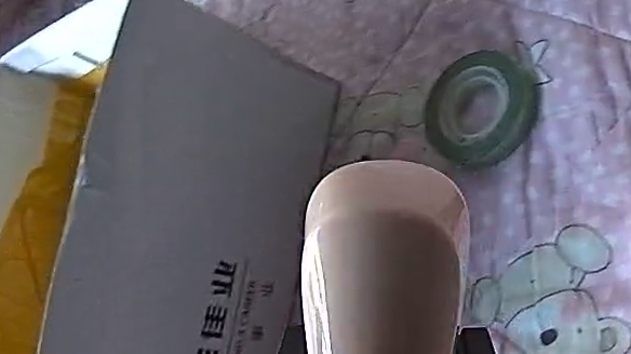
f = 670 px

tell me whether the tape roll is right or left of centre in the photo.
right
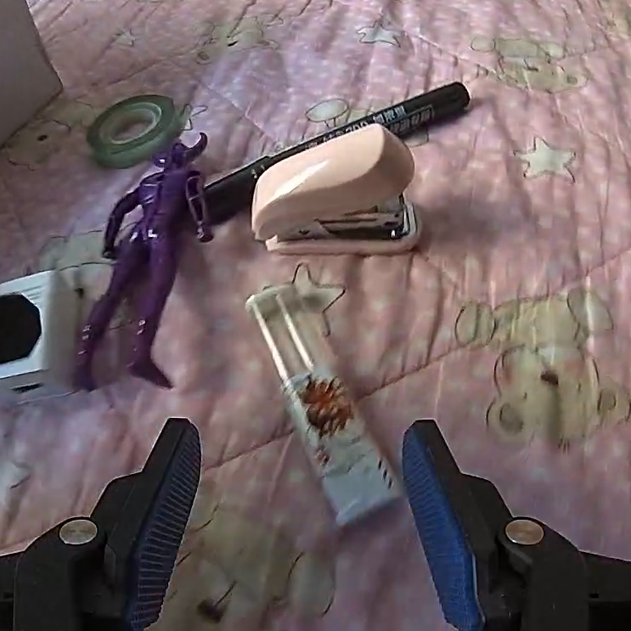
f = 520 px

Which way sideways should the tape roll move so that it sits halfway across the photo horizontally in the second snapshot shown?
right
